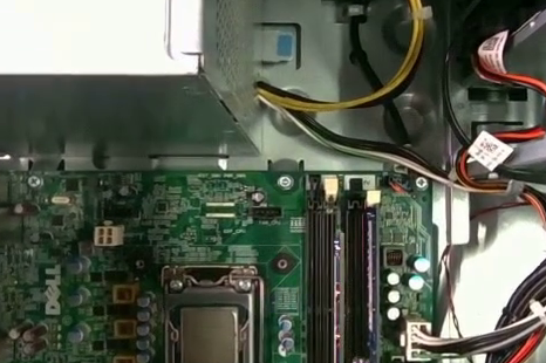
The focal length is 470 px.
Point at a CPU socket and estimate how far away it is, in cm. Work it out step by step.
Location: (212, 302)
Edges: (165, 333), (261, 333)
Apparent size = 261 - 165 = 96 px
Real size ≈ 4.9 cm
Distance = focal length · real size / apparent size = 470 · 4.9 / 96 = 24.0 cm
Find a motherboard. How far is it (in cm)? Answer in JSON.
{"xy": [163, 306], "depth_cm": 24.3}
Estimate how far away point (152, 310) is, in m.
0.243
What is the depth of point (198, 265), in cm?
24.5
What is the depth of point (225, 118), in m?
0.157
